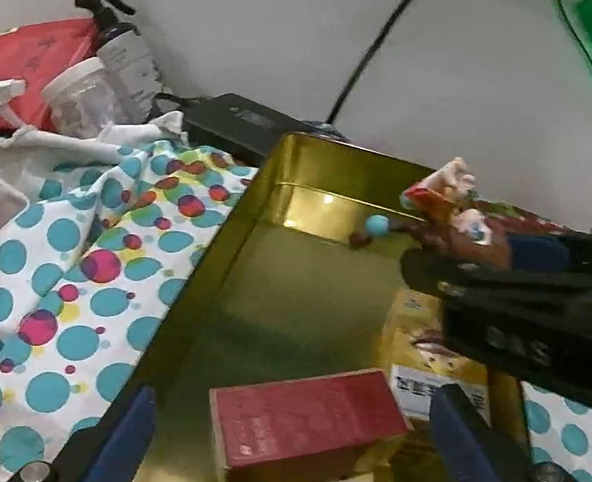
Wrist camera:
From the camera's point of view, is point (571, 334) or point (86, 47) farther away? point (86, 47)
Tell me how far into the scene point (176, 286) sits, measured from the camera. 24.8 cm
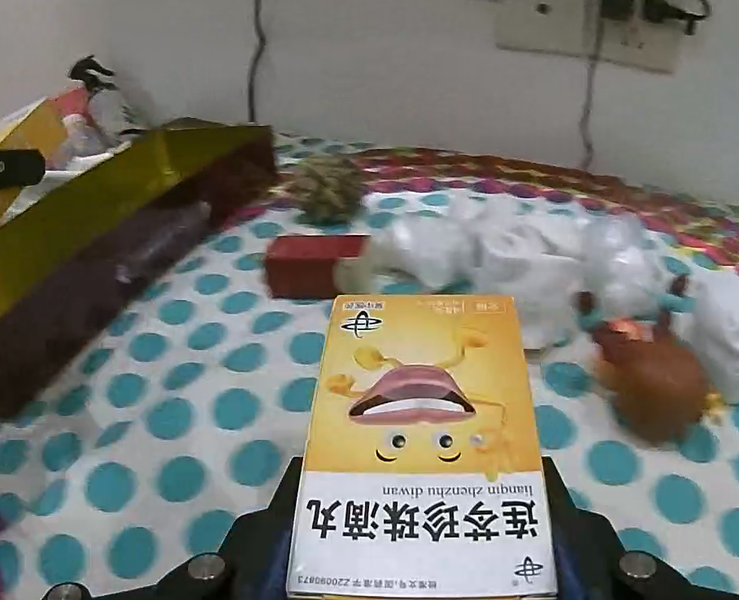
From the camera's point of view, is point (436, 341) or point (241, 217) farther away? point (241, 217)
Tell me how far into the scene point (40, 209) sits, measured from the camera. 37.0 cm
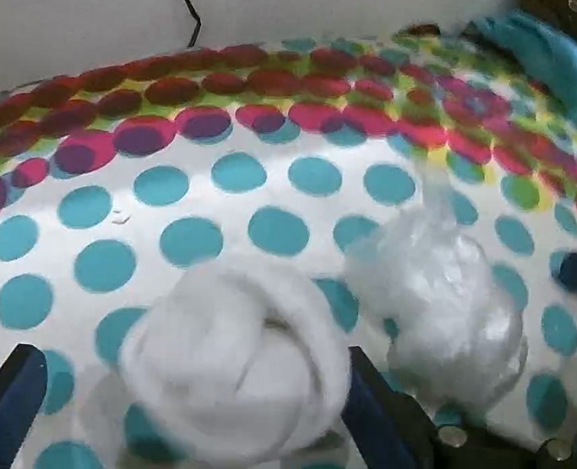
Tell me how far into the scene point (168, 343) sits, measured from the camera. 9.5 cm
